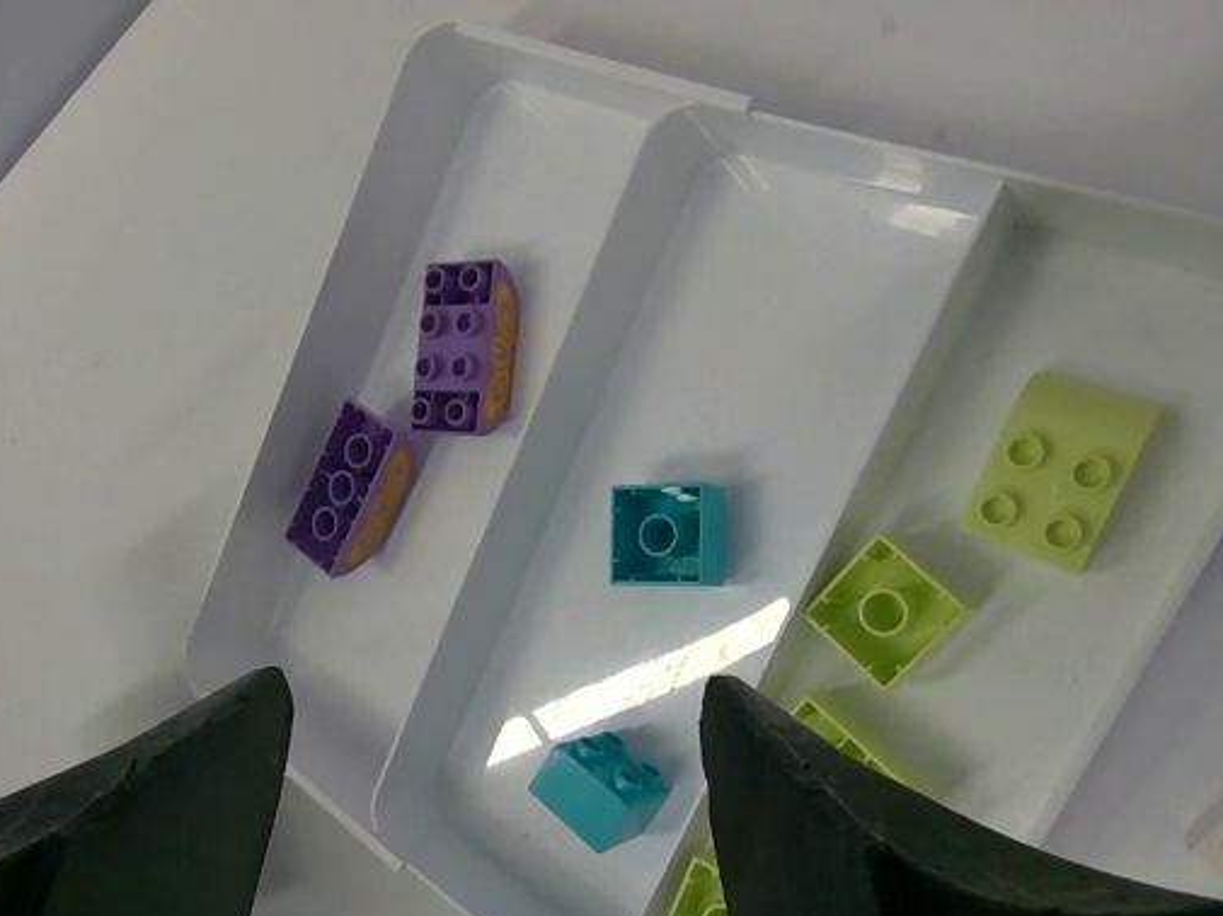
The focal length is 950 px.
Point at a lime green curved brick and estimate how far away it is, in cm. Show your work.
Pixel: (1074, 437)
Opposite edges: (1020, 548), (1098, 387)
Apparent span = √((1098 - 1020)² + (548 - 387)²) = 179 px
Actual span ≈ 4.6 cm
Distance from the camera = focal length · actual span / apparent span = 950 · 4.6 / 179 = 24.4 cm
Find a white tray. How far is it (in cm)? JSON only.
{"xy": [800, 316], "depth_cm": 29.3}
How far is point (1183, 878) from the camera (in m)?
0.236
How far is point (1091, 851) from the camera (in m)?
0.246
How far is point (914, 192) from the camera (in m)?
0.273
